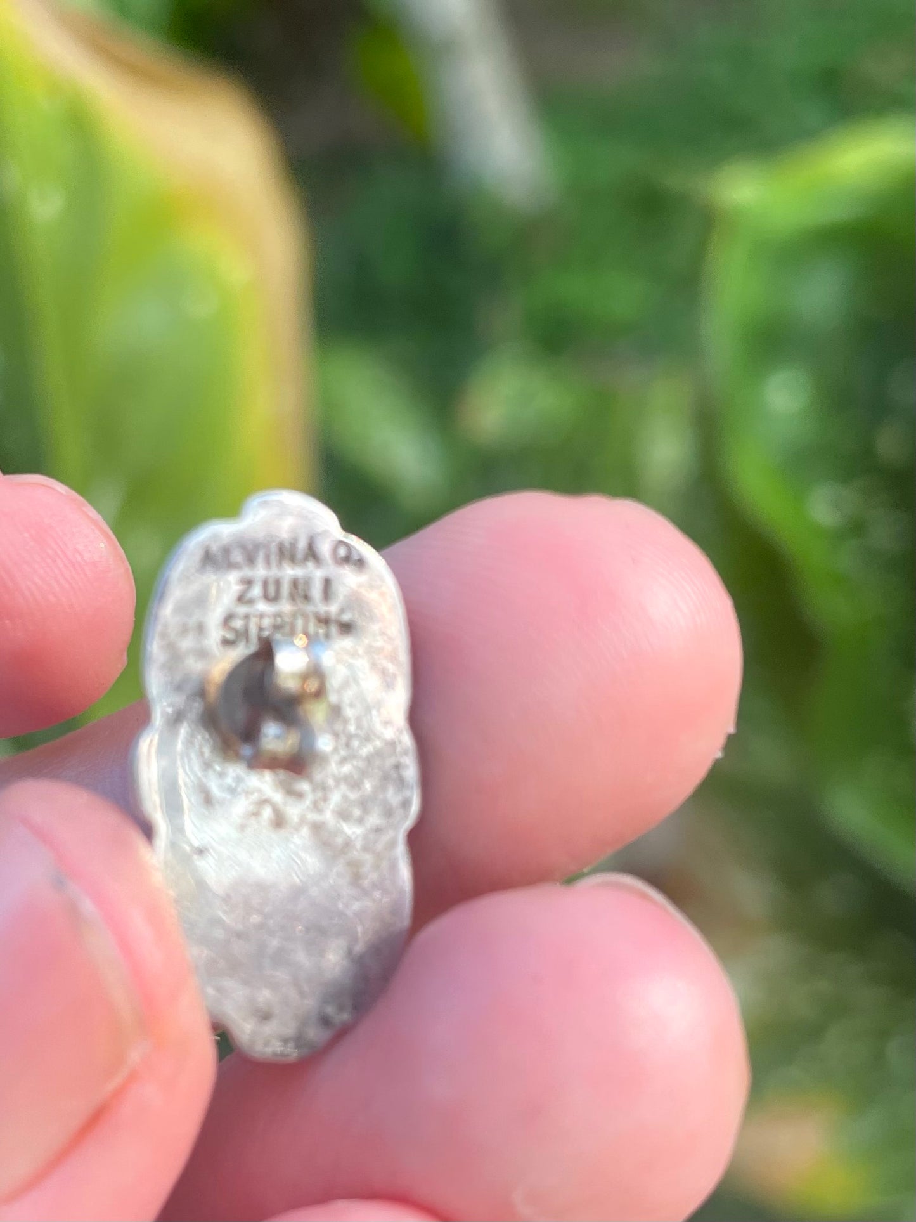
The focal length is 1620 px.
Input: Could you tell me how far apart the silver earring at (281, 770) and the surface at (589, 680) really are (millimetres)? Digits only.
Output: 14
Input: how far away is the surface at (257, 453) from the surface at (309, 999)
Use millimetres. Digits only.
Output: 38
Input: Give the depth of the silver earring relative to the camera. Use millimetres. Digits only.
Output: 69
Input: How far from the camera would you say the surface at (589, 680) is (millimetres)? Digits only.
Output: 70
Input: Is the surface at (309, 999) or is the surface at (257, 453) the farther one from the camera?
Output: surface at (257, 453)
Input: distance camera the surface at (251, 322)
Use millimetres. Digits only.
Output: 95
